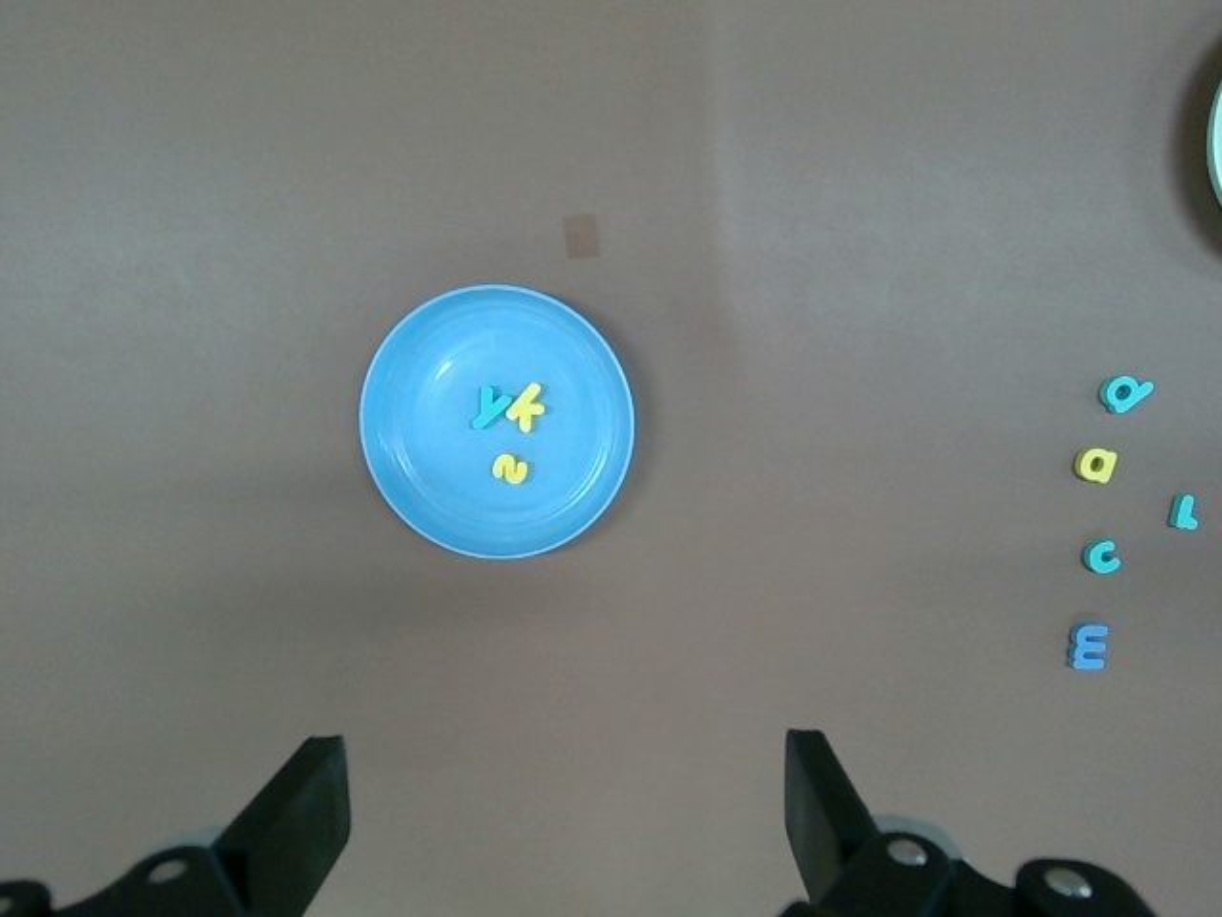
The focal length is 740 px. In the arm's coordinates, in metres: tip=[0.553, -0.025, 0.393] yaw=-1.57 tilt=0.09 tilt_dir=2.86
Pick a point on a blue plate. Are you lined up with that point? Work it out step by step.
Blue plate: pixel (499, 478)
Going straight down, the gripper lands at: (615, 463)
Error right in the picture ≈ -0.088 m
Error up in the picture ≈ -0.012 m
Picture right, in the arm's axes = (cos(yaw), sin(yaw)) = (cos(-1.57), sin(-1.57)) = (0.001, -1.000)
Picture up, in the arm's axes = (-sin(yaw), cos(yaw)) = (1.000, 0.001)
Move = error right × picture right + error up × picture up = -0.088 × (0.001, -1.000) + (-0.012) × (1.000, 0.001) = (-0.012, 0.088) m
Goal = tip + move = (0.553, -0.025) + (-0.012, 0.088) = (0.541, 0.063) m
Length of the move = √((-0.012)² + 0.088²) = 0.089 m
Lined up (within 0.02 m)? 0.089 ≥ 0.02, so no
